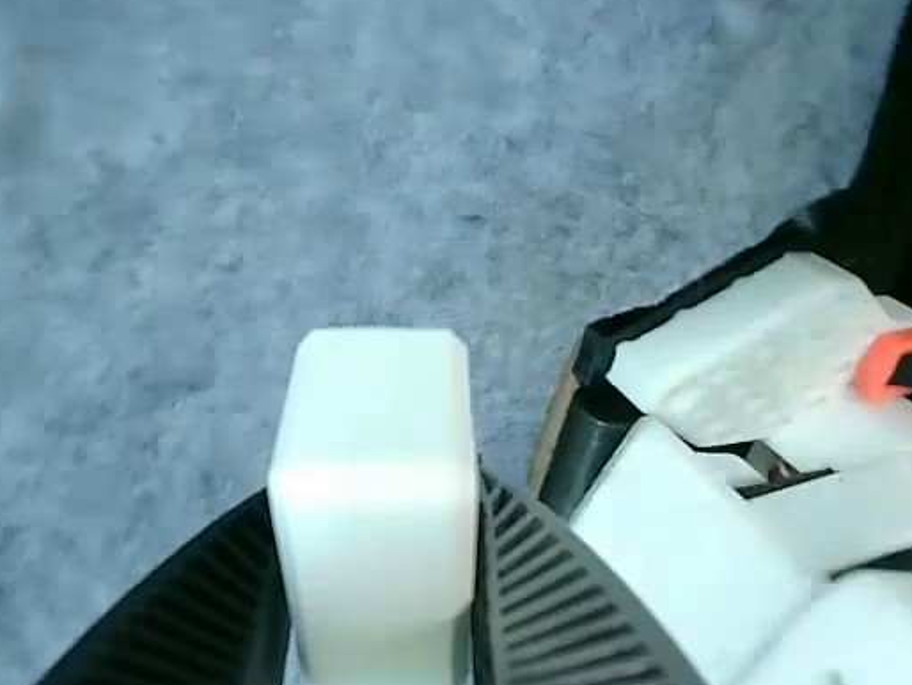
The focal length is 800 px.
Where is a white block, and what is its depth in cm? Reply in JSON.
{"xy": [659, 517], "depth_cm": 17.5}
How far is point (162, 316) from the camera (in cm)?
13.7
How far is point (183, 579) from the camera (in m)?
0.10
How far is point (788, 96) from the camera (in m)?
0.16
